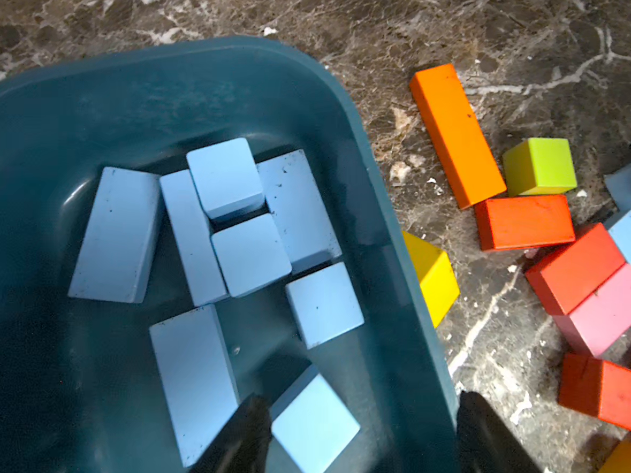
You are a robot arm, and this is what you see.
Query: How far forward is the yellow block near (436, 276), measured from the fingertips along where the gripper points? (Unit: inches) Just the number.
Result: 3.7
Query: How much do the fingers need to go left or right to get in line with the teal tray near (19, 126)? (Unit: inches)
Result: 5.4 to the left
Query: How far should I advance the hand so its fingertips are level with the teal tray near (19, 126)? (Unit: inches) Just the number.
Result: 3.2
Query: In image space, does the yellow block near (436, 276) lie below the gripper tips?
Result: no
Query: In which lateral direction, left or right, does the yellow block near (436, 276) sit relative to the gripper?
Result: right
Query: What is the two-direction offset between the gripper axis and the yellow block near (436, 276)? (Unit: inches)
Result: 1.7 to the right / 1.3 down
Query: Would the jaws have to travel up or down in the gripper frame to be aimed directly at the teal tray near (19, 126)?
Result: up
